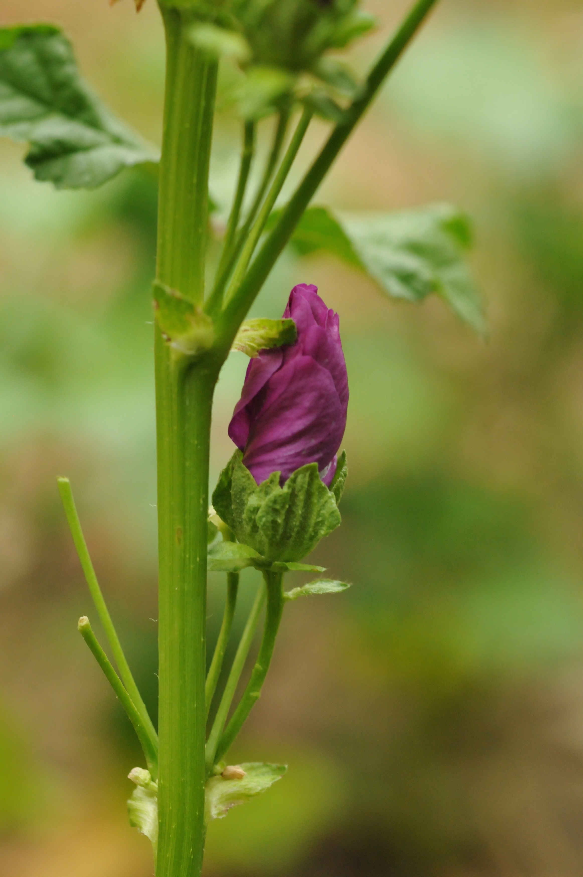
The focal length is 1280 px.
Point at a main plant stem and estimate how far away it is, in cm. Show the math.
Pixel: (185, 464)
Opposite edges: (179, 16), (179, 875)
Apparent span = 875 - 16 = 859 px
True span ~ 10.4 cm
Depth = focal length * true span / apparent span = 1280 * 10.4 / 859 = 15.5 cm
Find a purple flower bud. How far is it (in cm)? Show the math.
Pixel: (295, 397)
Opposite edges: (281, 481), (316, 287)
Apparent span = sqrt((316 - 281)**2 + (481 - 287)**2) = 197 px
True span ~ 2.5 cm
Depth = focal length * true span / apparent span = 1280 * 2.5 / 197 = 16.2 cm
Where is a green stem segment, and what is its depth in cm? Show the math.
Pixel: (102, 601)
Opposite edges: (57, 478), (155, 738)
Apparent span = sqrt((155 - 57)**2 + (738 - 478)**2) = 278 px
True span ~ 3.6 cm
Depth = focal length * true span / apparent span = 1280 * 3.6 / 278 = 16.6 cm
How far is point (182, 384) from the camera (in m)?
0.154
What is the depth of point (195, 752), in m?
0.159
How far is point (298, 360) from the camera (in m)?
0.158
